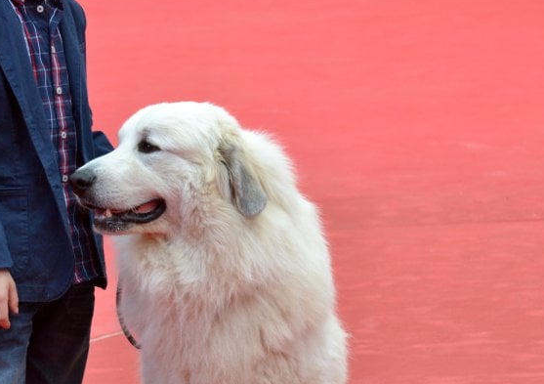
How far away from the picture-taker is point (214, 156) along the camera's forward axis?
712 cm

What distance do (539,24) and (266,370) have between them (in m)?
15.6

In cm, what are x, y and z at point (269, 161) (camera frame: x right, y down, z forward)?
(-1, -8, 732)

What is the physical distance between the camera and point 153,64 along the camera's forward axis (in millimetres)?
21770

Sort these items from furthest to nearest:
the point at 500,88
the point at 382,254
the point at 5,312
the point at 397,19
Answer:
the point at 397,19 → the point at 500,88 → the point at 382,254 → the point at 5,312

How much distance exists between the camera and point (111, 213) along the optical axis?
23.2ft

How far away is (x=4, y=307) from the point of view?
6.68 metres

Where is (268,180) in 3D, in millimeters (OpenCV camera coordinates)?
(-11, -33, 7274)

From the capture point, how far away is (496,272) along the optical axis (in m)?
13.0

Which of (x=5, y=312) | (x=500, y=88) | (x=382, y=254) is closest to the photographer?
(x=5, y=312)

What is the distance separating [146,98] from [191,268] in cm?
1288

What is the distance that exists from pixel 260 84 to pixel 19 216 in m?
13.6

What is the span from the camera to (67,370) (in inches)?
297

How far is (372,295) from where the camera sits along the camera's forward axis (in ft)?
41.5

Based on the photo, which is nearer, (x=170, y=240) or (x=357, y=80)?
(x=170, y=240)

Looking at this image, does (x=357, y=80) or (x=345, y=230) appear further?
(x=357, y=80)

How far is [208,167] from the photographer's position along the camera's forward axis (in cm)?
708

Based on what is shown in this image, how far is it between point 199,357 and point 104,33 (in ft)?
55.5

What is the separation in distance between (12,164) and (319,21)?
56.3ft

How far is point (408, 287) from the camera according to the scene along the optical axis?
1280 centimetres

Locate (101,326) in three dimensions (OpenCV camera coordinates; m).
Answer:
(-0.81, 0.64, 12.45)

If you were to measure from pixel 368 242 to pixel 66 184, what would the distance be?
702 cm

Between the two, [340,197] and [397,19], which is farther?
[397,19]
